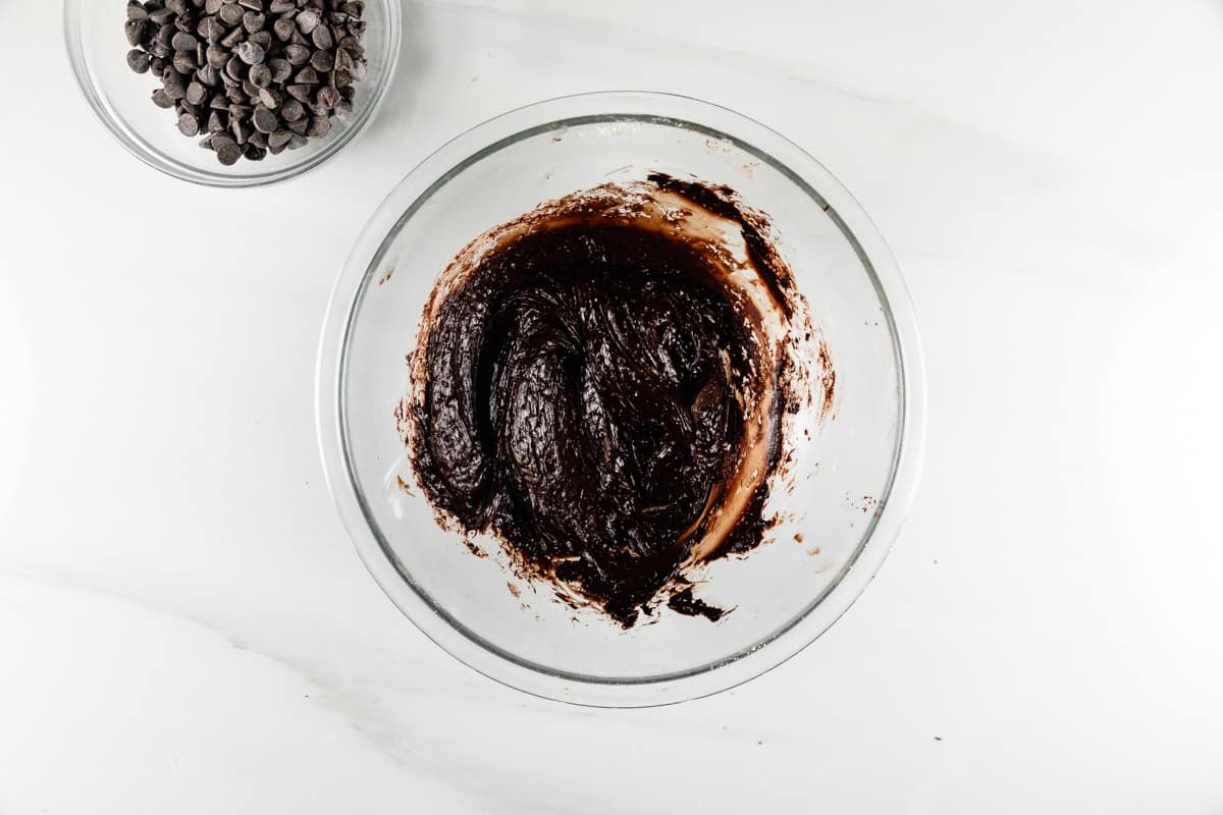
Query: Next, the distance between the glass bowl at x=831, y=459 and the bowl rim at x=387, y=559.
A: 297 millimetres
B: 185 millimetres
Result: B
Query: Please give distance of the spot at pixel x=955, y=44 from the spot at pixel x=846, y=437.
A: 113 millimetres
B: 176 millimetres
Result: B
Query: What depth would a depth sensor at the camera report for the glass bowl at x=831, y=459?
A: 562 millimetres
B: 1452 millimetres
C: 350 millimetres
D: 904 millimetres
Result: C
Query: the depth at the bowl rim at x=387, y=559?
A: 207 millimetres
B: 551 millimetres
C: 337 millimetres
D: 900 millimetres
Result: C
Query: how far away is the spot at pixel x=507, y=452 from the camera in this shot
A: 616 millimetres
B: 1063 millimetres
C: 357 millimetres
D: 1834 millimetres
Result: C
